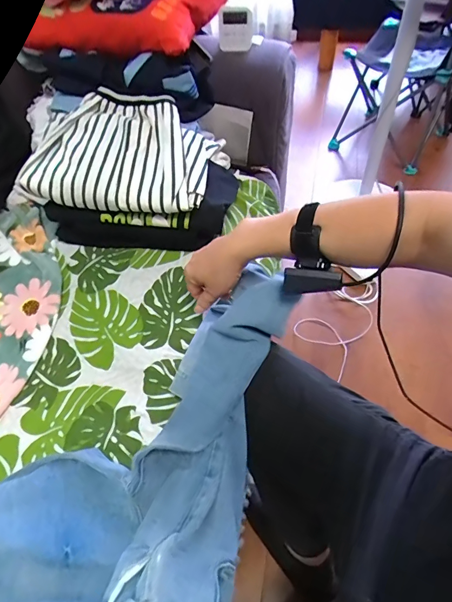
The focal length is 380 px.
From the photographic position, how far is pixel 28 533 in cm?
46.6

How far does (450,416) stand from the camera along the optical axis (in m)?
1.04

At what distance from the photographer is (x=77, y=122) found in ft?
2.16

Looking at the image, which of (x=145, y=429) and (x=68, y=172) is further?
(x=68, y=172)

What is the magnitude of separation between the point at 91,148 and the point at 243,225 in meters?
0.33

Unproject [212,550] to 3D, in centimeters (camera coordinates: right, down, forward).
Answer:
(-1.4, 27.3, 41.9)

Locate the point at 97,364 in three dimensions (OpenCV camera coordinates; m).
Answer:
(-0.212, 0.105, 0.635)

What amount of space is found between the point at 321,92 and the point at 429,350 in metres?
1.67

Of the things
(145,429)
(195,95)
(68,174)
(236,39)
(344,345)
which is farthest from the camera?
(344,345)

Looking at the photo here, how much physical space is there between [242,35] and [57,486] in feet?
3.05

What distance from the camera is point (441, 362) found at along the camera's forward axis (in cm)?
110.4

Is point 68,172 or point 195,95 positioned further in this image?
point 195,95

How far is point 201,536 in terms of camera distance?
0.43m

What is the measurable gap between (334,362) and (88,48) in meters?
0.95

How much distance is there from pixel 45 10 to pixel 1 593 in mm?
925

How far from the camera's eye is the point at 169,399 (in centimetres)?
58.2

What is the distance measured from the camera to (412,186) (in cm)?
188.1

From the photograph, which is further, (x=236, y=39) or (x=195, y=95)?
(x=236, y=39)

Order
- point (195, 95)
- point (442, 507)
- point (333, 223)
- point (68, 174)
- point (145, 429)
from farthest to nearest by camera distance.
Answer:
point (195, 95) > point (68, 174) > point (145, 429) > point (333, 223) > point (442, 507)

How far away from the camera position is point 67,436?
0.58 m

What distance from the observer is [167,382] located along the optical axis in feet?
1.96

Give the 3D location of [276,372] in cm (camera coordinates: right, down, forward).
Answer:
(7.3, 10.4, 55.9)

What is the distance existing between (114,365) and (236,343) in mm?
219
